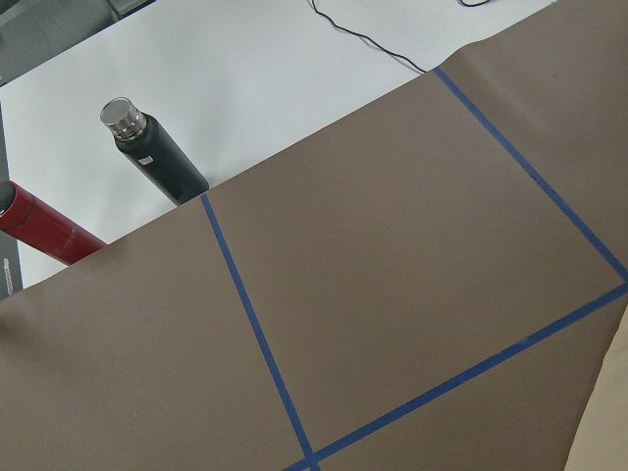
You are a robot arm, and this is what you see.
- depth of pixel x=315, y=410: 0.518 meters
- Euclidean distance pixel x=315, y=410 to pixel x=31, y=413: 0.383 meters
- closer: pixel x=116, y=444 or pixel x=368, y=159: pixel x=116, y=444
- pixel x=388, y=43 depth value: 0.871 meters
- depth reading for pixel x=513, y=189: 0.576 meters
